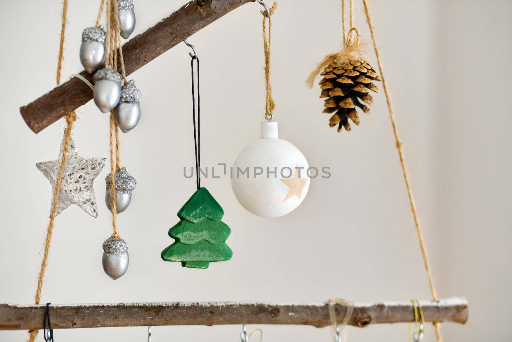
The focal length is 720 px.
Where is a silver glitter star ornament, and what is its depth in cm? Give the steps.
Pixel: (74, 179)
Edge pixels: (60, 144), (94, 217)
Apparent span = √((94 − 60)² + (217 − 144)²) = 81 px
True span ≈ 6.2 cm
Distance from the camera = focal length × true span ÷ apparent span = 720 × 6.2 ÷ 81 = 55.1 cm
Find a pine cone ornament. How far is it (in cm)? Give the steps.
Pixel: (348, 90)
Edge pixels: (338, 131), (357, 59)
Apparent span = √((357 − 338)² + (131 − 59)²) = 74 px
True span ≈ 5.9 cm
Distance from the camera = focal length × true span ÷ apparent span = 720 × 5.9 ÷ 74 = 57.4 cm
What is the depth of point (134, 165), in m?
0.756
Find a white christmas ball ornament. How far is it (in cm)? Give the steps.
Pixel: (270, 175)
Edge pixels: (270, 216), (271, 122)
Apparent span = √((271 − 270)² + (216 − 122)²) = 94 px
True span ≈ 7.1 cm
Distance from the camera = focal length × true span ÷ apparent span = 720 × 7.1 ÷ 94 = 54.4 cm
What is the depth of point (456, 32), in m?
0.771
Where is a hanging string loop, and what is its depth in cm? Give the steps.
Pixel: (198, 129)
Edge pixels: (193, 45), (199, 188)
Apparent span = √((199 − 193)² + (188 − 45)²) = 143 px
True span ≈ 11.7 cm
Distance from the camera = focal length × true span ÷ apparent span = 720 × 11.7 ÷ 143 = 58.9 cm
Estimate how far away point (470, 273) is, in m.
0.757
